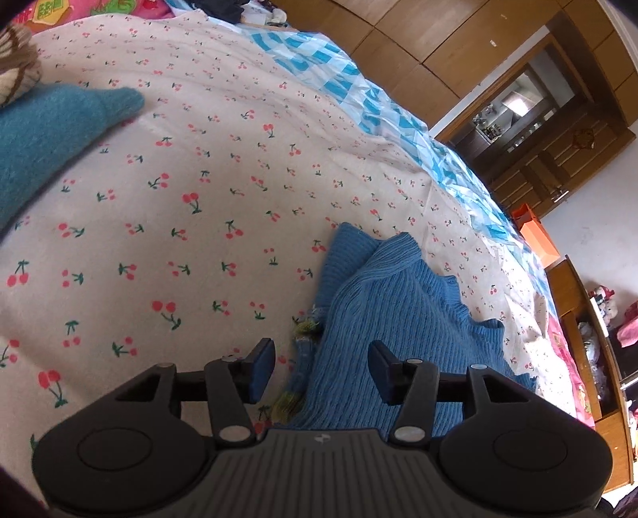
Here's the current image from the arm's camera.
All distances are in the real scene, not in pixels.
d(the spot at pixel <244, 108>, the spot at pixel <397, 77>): 2.05 m
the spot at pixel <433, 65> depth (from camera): 1.62 m
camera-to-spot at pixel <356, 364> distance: 0.18 m
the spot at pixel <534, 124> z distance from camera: 2.97 m
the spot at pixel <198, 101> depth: 0.25 m
